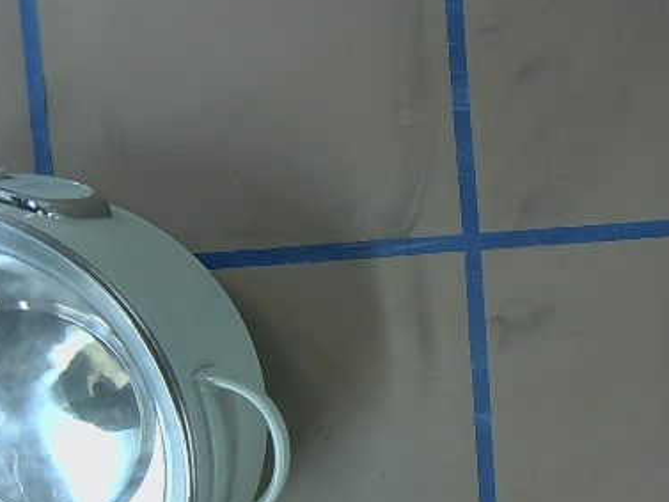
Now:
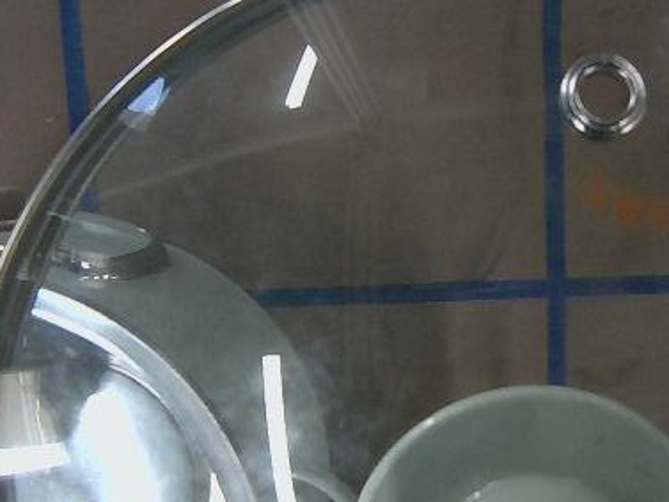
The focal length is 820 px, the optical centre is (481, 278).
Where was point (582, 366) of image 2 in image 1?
[500, 314]
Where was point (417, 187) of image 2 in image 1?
[340, 153]
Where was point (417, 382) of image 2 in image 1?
[347, 332]
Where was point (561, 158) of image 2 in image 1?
[469, 125]
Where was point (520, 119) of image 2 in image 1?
[431, 90]
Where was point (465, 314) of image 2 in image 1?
[390, 270]
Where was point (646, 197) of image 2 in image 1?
[548, 157]
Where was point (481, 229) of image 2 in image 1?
[400, 191]
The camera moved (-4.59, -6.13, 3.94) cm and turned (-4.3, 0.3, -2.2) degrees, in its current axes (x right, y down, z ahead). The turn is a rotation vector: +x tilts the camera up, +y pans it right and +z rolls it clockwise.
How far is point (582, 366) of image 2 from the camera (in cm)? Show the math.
In image 1: (500, 314)
Lens distortion: small
Without the rotation = (500, 314) rotated by (4.3, -0.3, 2.2) degrees = (495, 253)
Disparity in y = 253 - 366 = -113 px
Pixels from centre = 253 - 278 = -25 px
Depth = (focal length * move down - pixels from centre * move ahead) / disparity = (820 * (-6.13) - (-25) * 3.94) / (-113) = (-5026.6 - (-98.5)) / (-113) = -4928.1 / (-113) = 43.6 cm
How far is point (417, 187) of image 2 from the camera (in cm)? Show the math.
In image 1: (340, 153)
Lens distortion: small
Without the rotation = (340, 153) rotated by (4.3, -0.3, 2.2) degrees = (340, 84)
Disparity in y = 84 - 187 = -103 px
Pixels from centre = 84 - 278 = -194 px
Depth = (focal length * move down - pixels from centre * move ahead) / disparity = (820 * (-6.13) - (-194) * 3.94) / (-103) = (-5026.6 - (-764.36)) / (-103) = -4262.24 / (-103) = 41.4 cm
